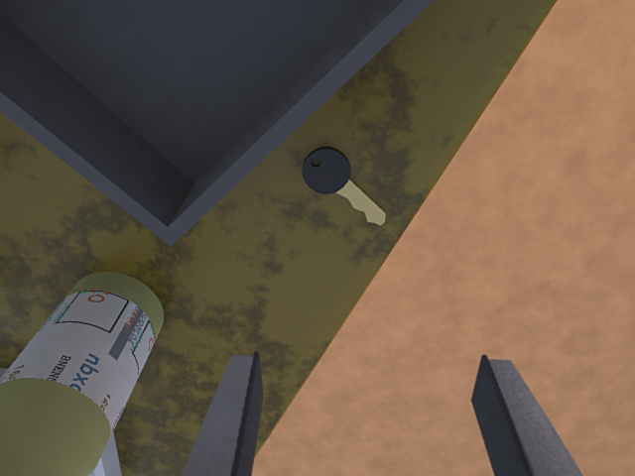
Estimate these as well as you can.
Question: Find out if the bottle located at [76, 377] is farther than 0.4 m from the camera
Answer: nope

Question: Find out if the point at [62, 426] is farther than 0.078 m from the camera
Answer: yep

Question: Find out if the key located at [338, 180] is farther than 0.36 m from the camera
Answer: nope

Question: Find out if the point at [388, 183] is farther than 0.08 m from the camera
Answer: yep

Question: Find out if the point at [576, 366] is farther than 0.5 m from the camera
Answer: yep

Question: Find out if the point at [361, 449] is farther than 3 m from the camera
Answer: nope

